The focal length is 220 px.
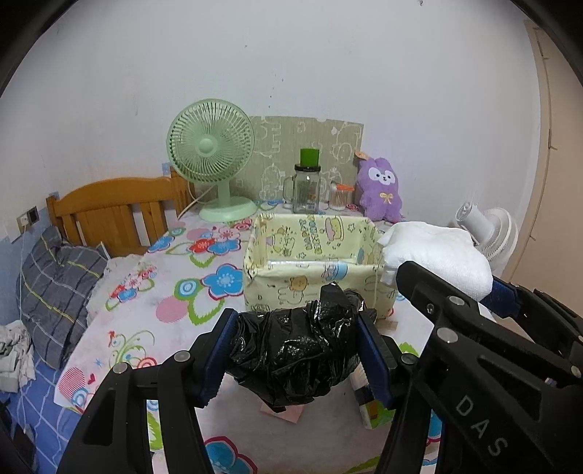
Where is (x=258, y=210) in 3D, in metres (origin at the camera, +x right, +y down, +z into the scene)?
(-0.104, -0.129, 0.645)

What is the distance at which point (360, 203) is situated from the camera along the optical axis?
63.5 cm

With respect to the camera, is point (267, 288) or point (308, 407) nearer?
point (308, 407)

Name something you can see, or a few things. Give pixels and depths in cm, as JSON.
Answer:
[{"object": "bin", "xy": [313, 281], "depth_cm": 24.7}, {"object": "crumpled black plastic bag", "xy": [295, 346], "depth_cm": 8.6}, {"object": "towel", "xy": [437, 255], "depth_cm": 10.7}, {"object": "green fan", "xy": [211, 160], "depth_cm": 45.1}, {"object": "flowered cloth", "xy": [153, 303], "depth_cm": 30.4}, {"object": "green lid", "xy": [309, 158], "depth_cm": 54.8}]

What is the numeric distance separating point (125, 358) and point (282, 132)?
2.249 feet

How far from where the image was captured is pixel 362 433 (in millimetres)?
162

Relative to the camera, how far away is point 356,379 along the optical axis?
18.8 centimetres

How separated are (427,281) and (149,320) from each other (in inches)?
13.44

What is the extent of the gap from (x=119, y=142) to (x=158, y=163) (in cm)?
21.7

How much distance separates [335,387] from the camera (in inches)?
8.32

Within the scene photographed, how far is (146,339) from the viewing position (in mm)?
243

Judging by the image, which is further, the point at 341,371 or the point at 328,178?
the point at 328,178

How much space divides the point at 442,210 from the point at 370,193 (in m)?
0.414

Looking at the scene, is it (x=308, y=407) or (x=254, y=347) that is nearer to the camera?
(x=254, y=347)

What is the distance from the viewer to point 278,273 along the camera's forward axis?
0.238 m

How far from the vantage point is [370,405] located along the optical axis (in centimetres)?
16.7

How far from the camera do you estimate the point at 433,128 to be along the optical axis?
59.4cm

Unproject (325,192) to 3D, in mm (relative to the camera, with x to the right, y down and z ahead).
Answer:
(104, -207, 725)
